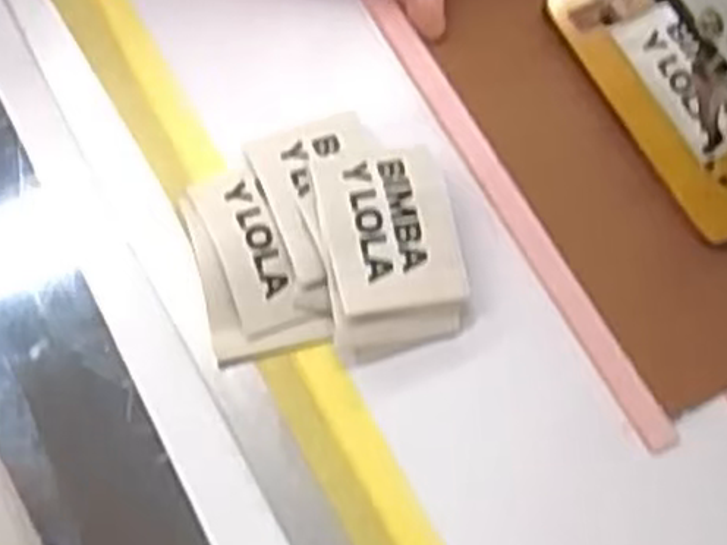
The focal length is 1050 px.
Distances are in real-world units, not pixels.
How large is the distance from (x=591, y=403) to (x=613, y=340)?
2.2 cm

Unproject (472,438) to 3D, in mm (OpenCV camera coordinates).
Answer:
(34, 52, 330)

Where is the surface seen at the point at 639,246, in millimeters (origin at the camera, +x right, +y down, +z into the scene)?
(91, -9, 353)

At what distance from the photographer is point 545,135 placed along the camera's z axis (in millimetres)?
366

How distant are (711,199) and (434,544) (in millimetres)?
148

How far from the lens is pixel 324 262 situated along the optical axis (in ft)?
1.060

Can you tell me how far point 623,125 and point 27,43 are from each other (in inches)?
8.11

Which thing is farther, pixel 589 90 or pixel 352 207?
pixel 589 90

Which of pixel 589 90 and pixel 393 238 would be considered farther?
pixel 589 90

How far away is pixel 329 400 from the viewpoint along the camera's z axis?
1.063ft

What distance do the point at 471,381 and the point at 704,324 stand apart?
0.078 m

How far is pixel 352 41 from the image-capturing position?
1.183ft

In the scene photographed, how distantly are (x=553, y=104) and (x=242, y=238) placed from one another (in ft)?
0.400

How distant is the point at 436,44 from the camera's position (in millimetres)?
364

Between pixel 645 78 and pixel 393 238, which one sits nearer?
pixel 393 238

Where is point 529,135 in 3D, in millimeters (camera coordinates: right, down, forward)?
(57, -48, 367)

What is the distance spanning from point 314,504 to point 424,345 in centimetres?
6.0

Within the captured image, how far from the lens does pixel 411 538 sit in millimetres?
311

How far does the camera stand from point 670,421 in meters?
0.333

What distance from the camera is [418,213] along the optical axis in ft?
1.085

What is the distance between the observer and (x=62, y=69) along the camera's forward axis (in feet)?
1.154
